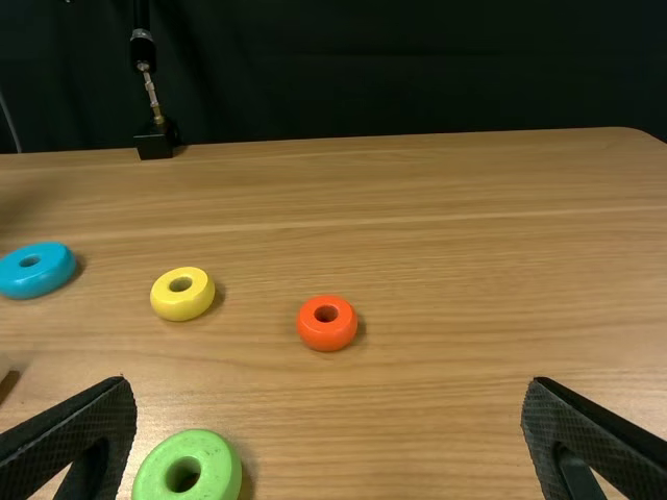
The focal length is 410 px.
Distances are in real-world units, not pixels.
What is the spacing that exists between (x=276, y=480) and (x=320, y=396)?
56 millimetres

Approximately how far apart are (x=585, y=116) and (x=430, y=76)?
0.850 feet

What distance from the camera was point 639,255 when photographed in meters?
0.36

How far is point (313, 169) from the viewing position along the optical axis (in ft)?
1.71

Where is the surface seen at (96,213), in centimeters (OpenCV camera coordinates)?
(-26.0, -4.4, 45.3)

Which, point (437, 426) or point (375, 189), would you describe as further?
point (375, 189)

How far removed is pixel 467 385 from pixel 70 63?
0.73 meters

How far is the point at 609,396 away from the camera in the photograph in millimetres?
248

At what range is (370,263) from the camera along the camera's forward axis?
36.2cm

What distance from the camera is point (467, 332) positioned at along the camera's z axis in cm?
29.3

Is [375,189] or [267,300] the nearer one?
[267,300]

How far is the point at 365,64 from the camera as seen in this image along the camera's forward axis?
0.61 meters

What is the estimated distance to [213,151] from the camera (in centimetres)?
57.9

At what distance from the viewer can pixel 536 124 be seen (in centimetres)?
65.1

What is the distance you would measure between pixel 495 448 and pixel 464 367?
0.06 meters

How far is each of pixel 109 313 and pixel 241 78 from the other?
1.469 feet

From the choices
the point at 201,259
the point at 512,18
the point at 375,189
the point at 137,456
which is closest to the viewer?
the point at 137,456

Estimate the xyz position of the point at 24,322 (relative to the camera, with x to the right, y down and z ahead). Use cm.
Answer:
(-24.1, 5.6, 31.9)

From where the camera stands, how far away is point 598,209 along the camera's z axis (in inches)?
16.48

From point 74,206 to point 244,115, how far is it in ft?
1.00

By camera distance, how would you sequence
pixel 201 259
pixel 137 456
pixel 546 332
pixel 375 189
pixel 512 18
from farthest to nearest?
pixel 512 18 > pixel 375 189 > pixel 201 259 > pixel 546 332 > pixel 137 456

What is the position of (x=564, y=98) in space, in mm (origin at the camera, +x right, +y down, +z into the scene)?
(372, -241, 627)

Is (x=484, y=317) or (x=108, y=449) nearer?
(x=108, y=449)
